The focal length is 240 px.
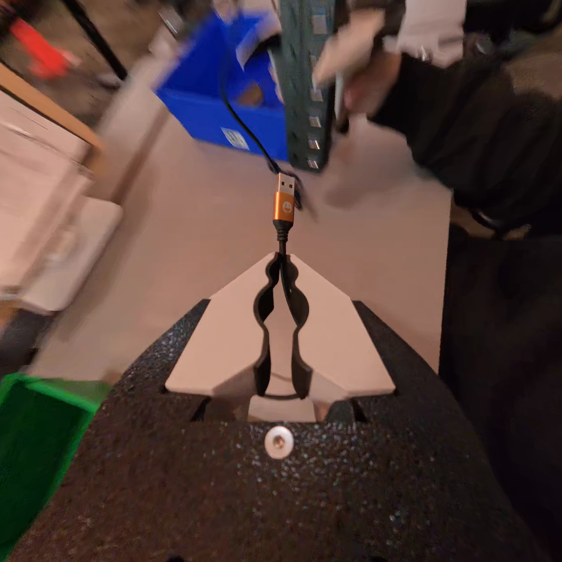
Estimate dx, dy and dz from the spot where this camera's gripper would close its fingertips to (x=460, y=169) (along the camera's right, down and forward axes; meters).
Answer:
(0.228, -0.127, 0.147)

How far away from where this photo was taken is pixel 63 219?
0.341 metres

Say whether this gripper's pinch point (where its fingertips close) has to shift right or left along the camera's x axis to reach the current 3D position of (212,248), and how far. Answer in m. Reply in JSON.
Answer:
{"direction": "left", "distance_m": 0.114}

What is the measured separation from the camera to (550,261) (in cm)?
24.0

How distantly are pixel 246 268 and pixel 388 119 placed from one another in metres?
0.275

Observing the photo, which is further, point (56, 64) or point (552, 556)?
point (56, 64)

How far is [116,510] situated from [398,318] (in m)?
0.311

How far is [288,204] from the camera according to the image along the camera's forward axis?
0.459ft

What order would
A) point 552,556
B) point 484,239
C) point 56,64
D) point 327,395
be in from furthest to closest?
point 56,64, point 484,239, point 552,556, point 327,395

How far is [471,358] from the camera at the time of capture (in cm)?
24.7

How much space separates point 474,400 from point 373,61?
0.351 meters

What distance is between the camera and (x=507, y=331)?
0.745 ft

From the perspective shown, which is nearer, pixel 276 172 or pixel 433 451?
pixel 433 451

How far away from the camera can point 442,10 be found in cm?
46.9

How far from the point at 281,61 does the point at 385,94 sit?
0.468 feet

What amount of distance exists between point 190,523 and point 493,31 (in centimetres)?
134.3

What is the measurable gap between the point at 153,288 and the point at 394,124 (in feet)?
1.399

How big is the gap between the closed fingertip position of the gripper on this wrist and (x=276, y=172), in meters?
0.310

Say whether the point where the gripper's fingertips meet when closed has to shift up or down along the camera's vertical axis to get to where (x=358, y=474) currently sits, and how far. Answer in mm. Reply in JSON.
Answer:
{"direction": "down", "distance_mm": 52}

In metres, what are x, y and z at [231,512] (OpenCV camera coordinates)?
(-0.009, 0.040, 0.041)

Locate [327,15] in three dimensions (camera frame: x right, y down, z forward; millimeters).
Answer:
(32, -186, 165)

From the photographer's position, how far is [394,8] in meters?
0.198

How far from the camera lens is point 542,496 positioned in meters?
0.214

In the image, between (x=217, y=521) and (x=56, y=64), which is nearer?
(x=217, y=521)

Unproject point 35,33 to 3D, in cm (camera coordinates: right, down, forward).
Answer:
(-226.9, -228.6, 218.0)

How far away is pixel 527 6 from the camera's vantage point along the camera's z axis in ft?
2.360

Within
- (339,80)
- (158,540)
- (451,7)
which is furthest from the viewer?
(451,7)
